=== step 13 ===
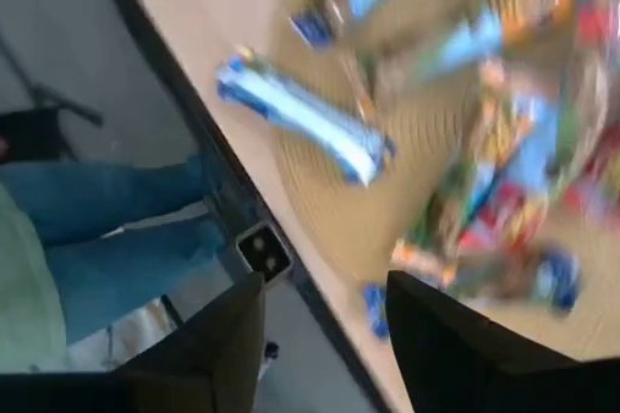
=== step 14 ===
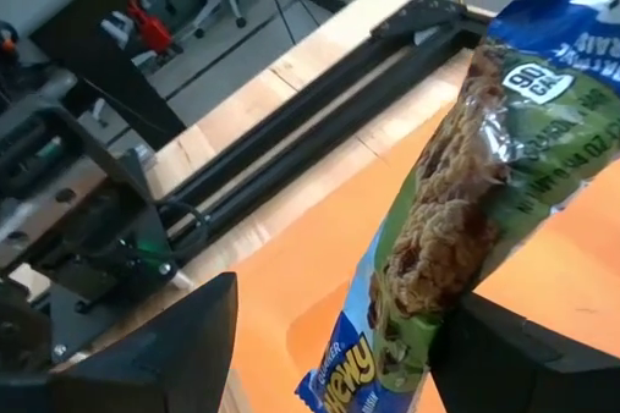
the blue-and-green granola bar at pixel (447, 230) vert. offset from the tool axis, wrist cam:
2.6 centimetres up.
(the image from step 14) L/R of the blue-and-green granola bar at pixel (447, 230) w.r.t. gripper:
Right.
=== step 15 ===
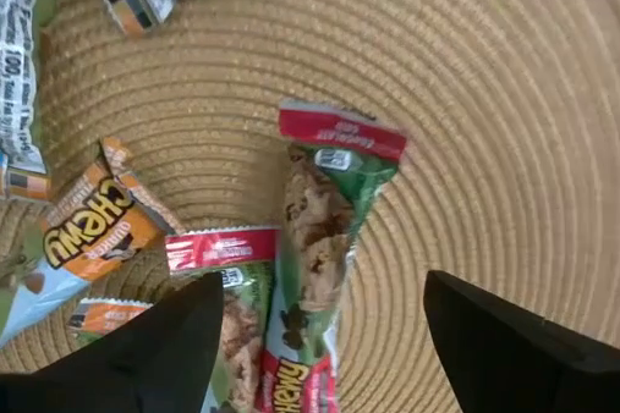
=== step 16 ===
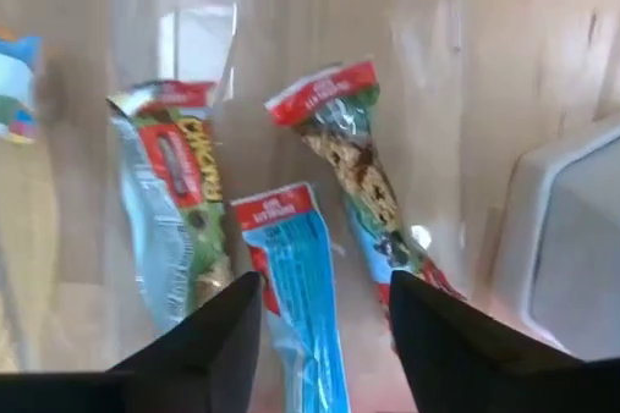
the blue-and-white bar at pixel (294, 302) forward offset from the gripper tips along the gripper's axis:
3.5 centimetres.
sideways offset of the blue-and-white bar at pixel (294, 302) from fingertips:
0.8 centimetres to the left.
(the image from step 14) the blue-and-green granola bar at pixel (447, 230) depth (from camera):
7.7 centimetres.
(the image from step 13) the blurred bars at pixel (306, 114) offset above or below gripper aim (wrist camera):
2.8 centimetres up.
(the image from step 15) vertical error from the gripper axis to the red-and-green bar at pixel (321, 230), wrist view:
0.5 centimetres up.
